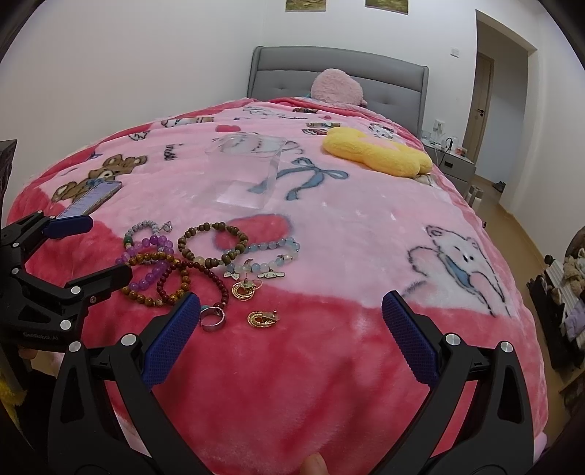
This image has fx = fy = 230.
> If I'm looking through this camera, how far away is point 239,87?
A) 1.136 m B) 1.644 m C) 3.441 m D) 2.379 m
B)
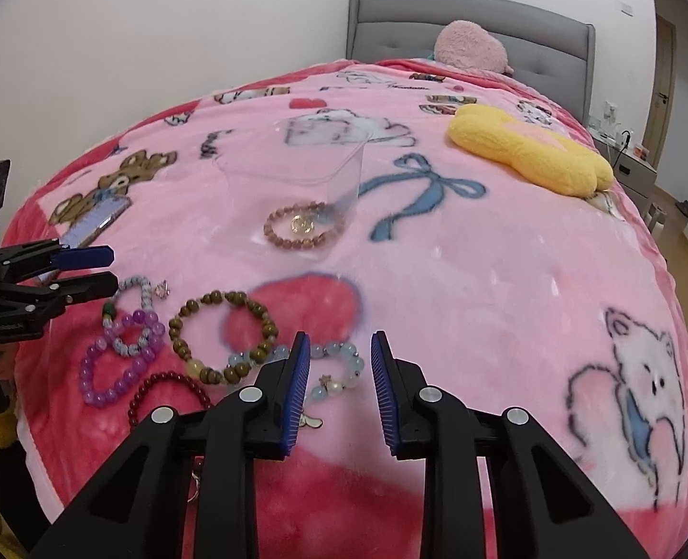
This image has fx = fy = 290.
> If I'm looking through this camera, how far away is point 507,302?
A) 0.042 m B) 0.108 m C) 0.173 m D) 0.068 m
C)
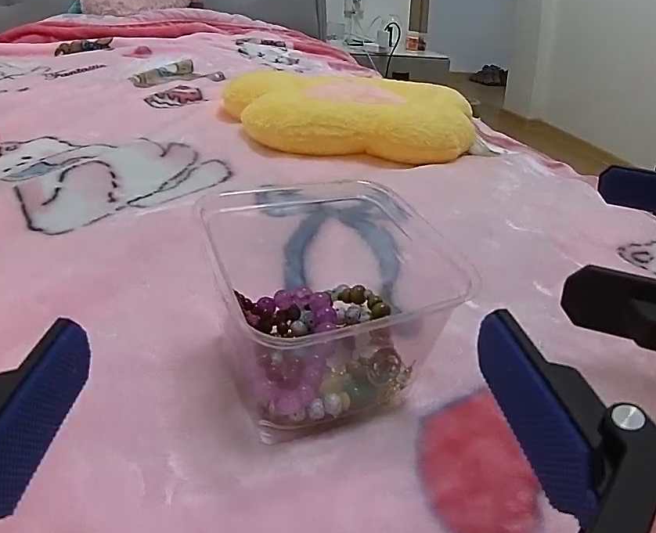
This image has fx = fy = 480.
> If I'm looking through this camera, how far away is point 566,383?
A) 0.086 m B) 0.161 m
A)
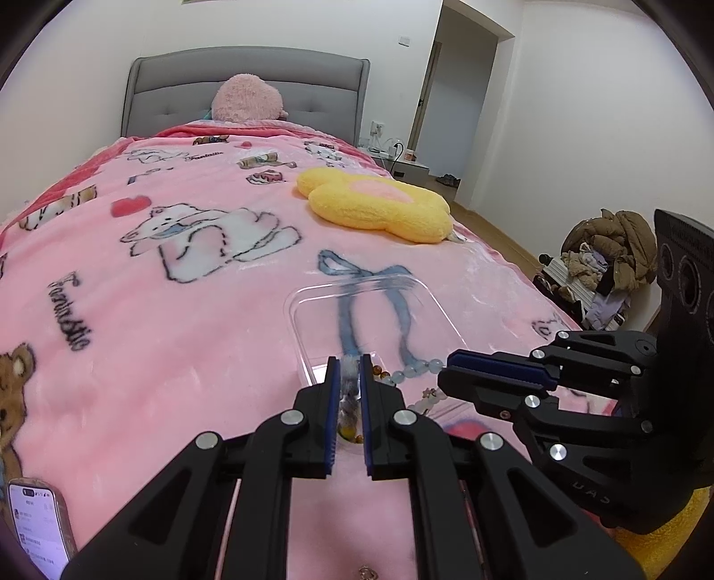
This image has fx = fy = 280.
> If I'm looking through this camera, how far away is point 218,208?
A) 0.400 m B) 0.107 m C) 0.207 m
A)
